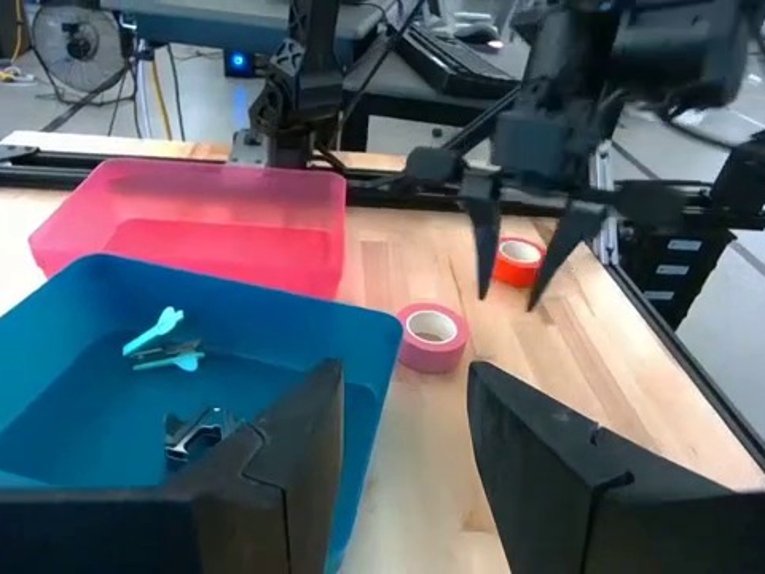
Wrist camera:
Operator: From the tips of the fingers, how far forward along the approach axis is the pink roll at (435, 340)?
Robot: Something like 31.4 centimetres.
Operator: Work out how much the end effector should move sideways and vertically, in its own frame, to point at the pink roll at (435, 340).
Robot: It's 5.5 centimetres to the right and 13.8 centimetres down.
